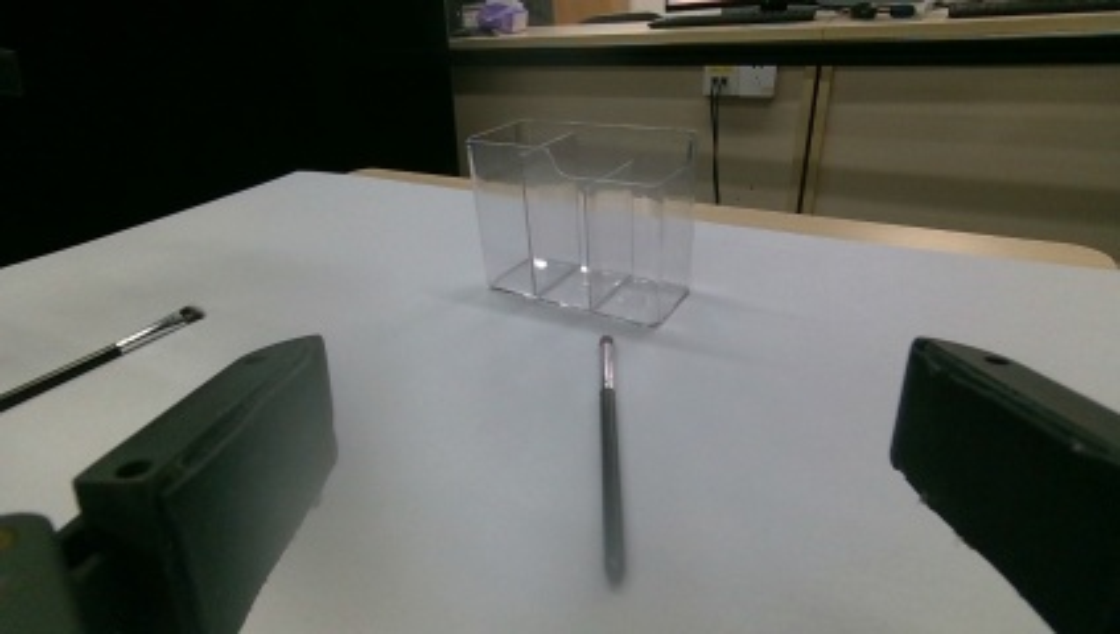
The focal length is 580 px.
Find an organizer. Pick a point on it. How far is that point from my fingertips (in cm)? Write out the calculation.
Where the fingertips would meet: pixel (604, 349), depth: about 11.2 cm
Organizer: pixel (582, 183), depth: about 31.0 cm
Forward = object depth - fingertip depth = 31.0 - 11.2 = 19.8 cm
Right of the fingertips: about 0.4 cm
Down from the fingertips: about -7.8 cm
Straight-line distance = sqrt(forward^2 + right^2 + down^2) = sqrt(19.8^2 + 0.4^2 + (-7.8)^2) = 21.3 cm
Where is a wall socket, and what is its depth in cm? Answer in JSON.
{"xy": [748, 80], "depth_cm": 139.5}
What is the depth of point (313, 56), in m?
1.346
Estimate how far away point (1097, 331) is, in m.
0.295
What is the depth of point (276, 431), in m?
0.072
